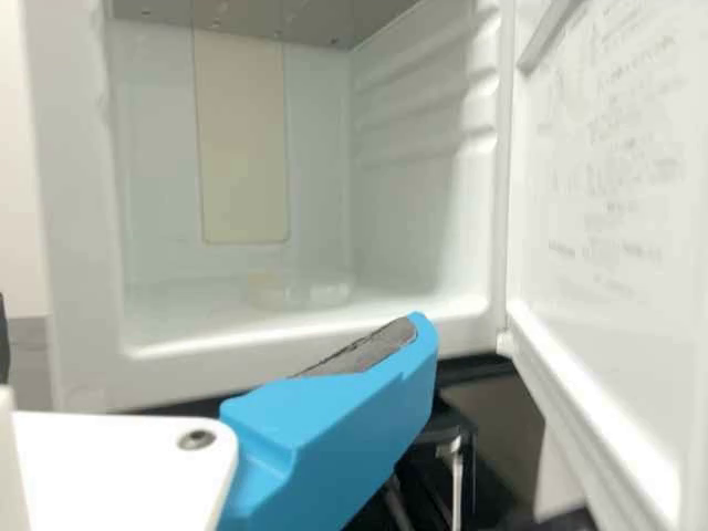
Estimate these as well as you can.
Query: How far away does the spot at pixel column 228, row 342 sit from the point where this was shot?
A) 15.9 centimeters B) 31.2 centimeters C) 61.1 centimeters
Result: B) 31.2 centimeters
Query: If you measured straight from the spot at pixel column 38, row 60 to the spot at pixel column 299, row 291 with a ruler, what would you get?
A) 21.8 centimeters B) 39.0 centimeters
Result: A) 21.8 centimeters
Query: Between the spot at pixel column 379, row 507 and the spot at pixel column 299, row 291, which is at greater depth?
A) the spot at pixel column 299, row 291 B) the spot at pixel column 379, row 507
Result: B) the spot at pixel column 379, row 507
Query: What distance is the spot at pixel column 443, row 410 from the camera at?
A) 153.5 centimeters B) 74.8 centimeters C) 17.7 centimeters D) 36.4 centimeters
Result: D) 36.4 centimeters
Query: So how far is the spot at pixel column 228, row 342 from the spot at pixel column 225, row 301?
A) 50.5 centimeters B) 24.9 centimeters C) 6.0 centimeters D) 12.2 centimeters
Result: D) 12.2 centimeters
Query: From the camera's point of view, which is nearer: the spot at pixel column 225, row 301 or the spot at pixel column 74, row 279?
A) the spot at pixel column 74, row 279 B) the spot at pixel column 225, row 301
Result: A) the spot at pixel column 74, row 279
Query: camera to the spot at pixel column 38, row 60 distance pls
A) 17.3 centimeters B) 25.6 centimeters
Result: B) 25.6 centimeters
